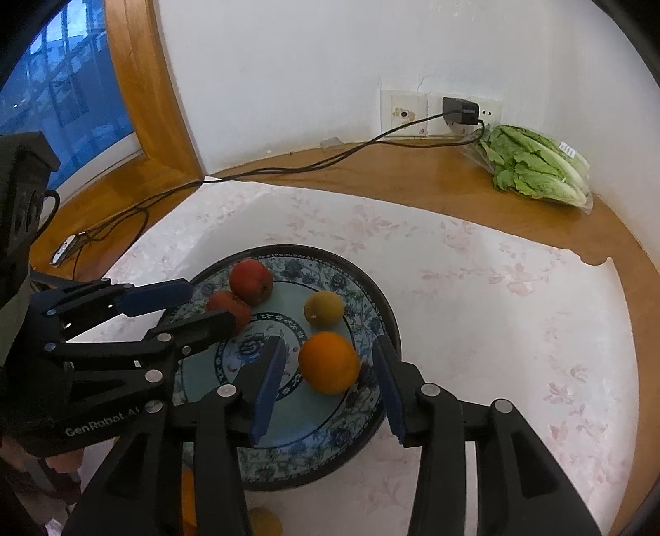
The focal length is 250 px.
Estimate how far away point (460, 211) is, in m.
0.251
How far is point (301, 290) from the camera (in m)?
0.189
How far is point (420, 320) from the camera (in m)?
0.167
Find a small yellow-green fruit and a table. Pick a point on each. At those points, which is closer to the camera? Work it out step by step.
Small yellow-green fruit: at (324, 307), depth ≈ 15.5 cm
Table: at (392, 182), depth ≈ 30.4 cm
Compare the depths: 15.5 < 30.4
Answer: small yellow-green fruit
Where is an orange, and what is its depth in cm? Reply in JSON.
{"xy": [329, 363], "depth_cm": 12.4}
